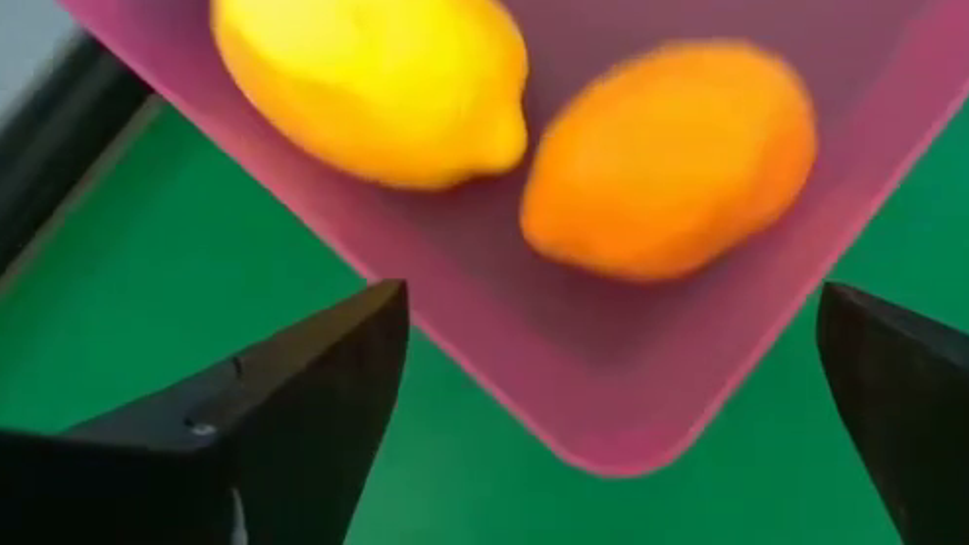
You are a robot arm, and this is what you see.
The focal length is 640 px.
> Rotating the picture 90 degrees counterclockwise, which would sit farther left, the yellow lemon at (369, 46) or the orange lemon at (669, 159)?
The yellow lemon.
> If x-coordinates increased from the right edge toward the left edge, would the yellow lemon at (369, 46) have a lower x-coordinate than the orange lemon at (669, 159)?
No.
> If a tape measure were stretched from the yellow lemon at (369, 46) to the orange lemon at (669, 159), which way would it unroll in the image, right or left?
Right.
